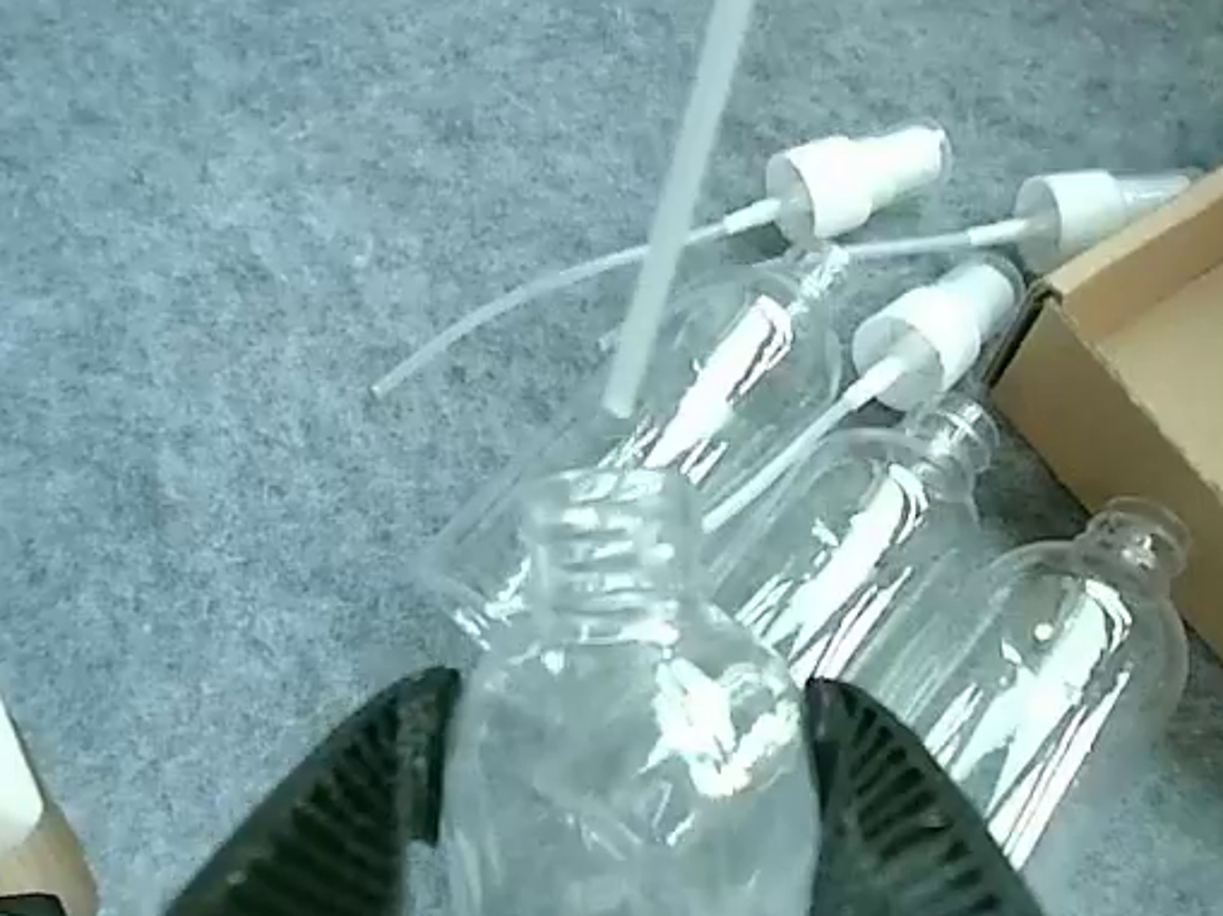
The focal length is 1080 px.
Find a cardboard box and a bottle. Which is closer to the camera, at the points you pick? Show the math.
Cardboard box: pixel (1209, 364), depth ≈ 25.0 cm
Bottle: pixel (1046, 676), depth ≈ 19.2 cm
Depths: 19.2 < 25.0
Closer: bottle
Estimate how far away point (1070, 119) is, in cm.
28.3
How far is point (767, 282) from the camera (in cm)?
23.9
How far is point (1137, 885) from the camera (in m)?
0.207
